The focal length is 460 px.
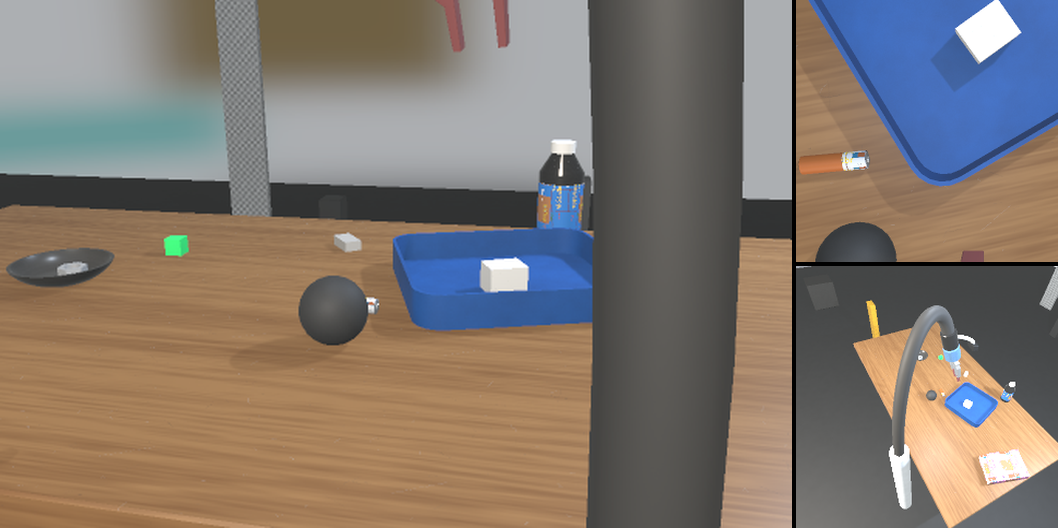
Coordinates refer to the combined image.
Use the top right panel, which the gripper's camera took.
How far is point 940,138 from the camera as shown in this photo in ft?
1.222

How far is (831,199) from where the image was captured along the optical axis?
0.386 meters

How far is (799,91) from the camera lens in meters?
0.380

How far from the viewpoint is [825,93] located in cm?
37.9

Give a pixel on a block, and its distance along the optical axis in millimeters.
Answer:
[987, 31], 335 millimeters

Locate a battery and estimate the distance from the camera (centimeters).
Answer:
(834, 162), 36.9 centimeters

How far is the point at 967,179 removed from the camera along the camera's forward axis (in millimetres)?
377

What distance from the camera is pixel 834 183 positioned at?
385 millimetres

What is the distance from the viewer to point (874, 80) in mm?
372
